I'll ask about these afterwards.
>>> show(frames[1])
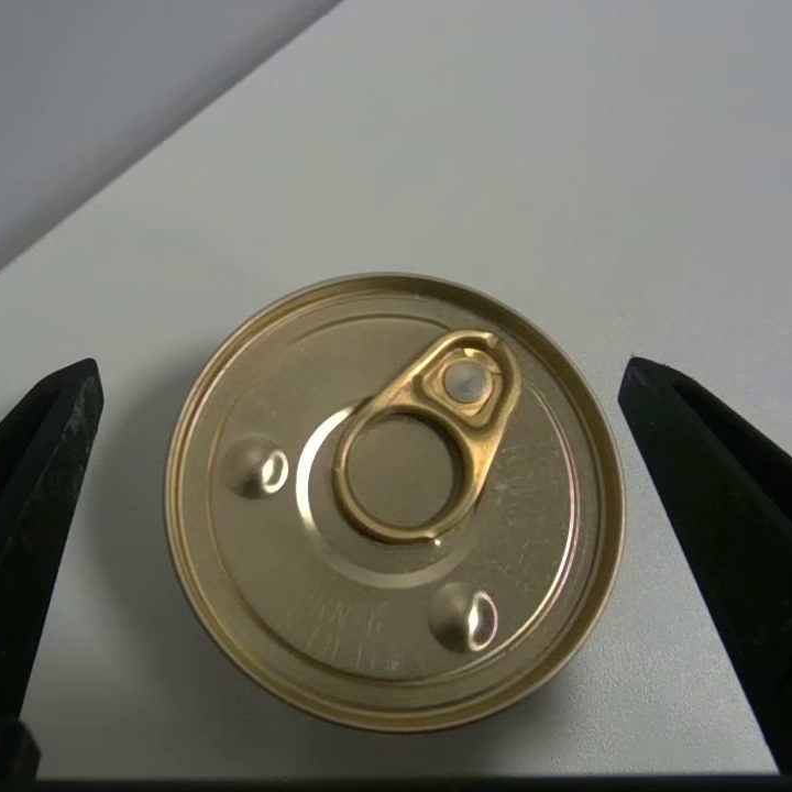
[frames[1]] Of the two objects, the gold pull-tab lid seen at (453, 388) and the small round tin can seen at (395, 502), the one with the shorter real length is the gold pull-tab lid.
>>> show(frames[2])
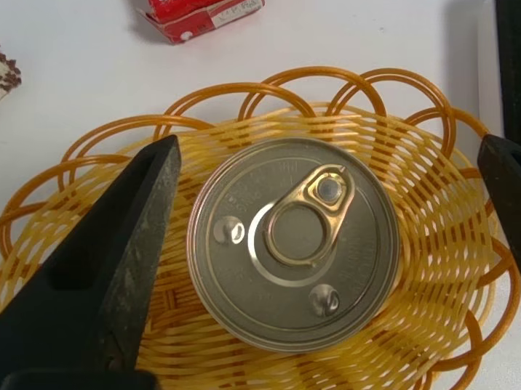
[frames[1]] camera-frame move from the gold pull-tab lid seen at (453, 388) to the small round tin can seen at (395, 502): 1.0 centimetres to the left, 1.8 centimetres down and 0.4 centimetres back
